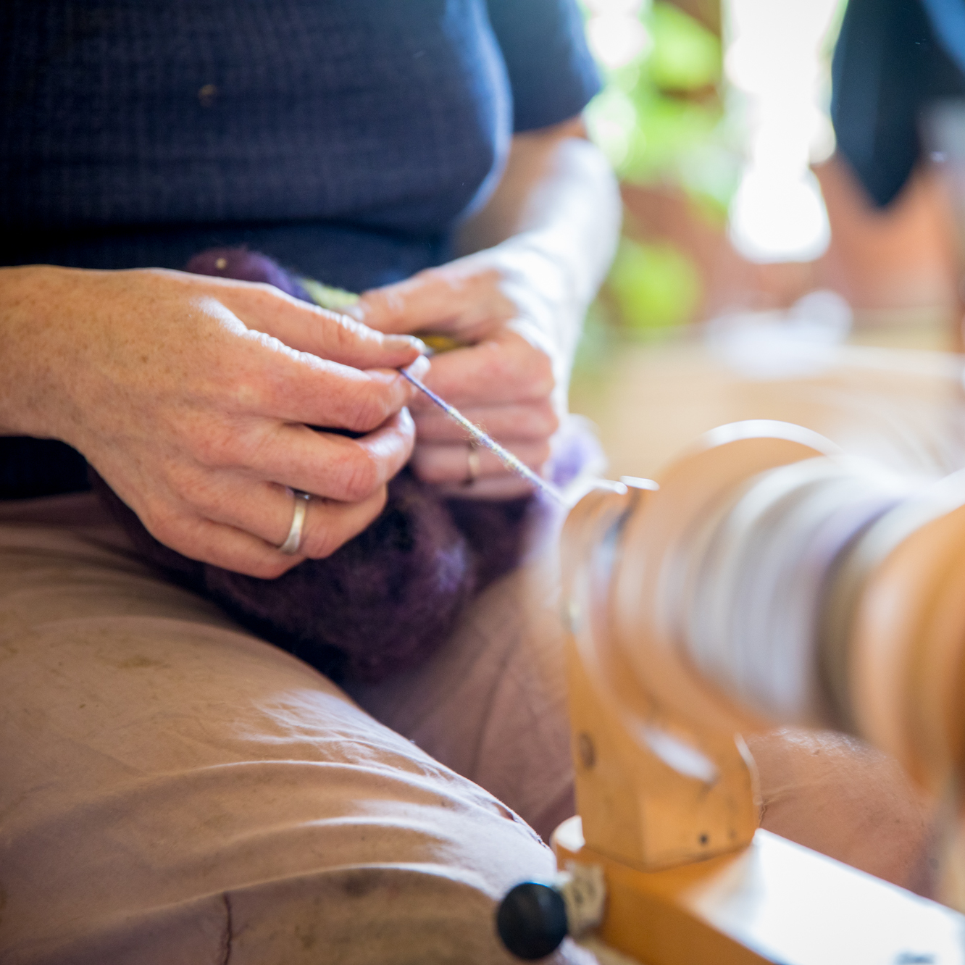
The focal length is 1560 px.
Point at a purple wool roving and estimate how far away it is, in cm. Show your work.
Pixel: (366, 571)
Edge pixels: (93, 479), (458, 610)
Apparent size = √((458 - 93)² + (610 - 479)²) = 388 px
Actual size ≈ 15.0 cm
Depth = focal length × actual size / apparent size = 1560 × 15.0 / 388 = 60.3 cm
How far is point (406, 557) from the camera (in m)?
0.598
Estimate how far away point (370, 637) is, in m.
0.605
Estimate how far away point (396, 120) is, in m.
0.669
